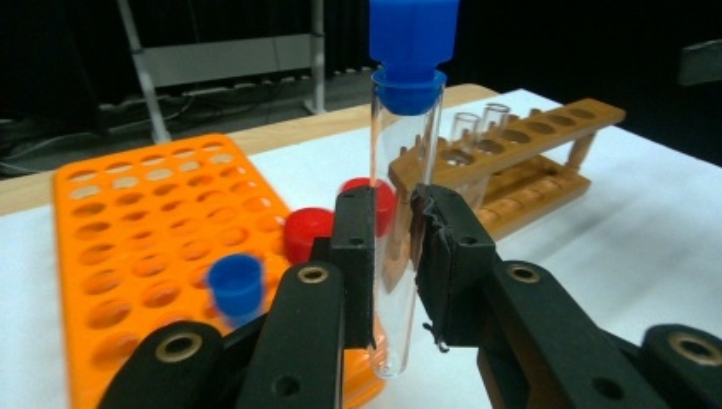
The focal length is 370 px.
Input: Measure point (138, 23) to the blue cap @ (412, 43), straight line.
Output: approx. 76.6 in
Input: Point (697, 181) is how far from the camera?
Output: approx. 15.6 in
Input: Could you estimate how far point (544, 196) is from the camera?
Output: approx. 13.0 in
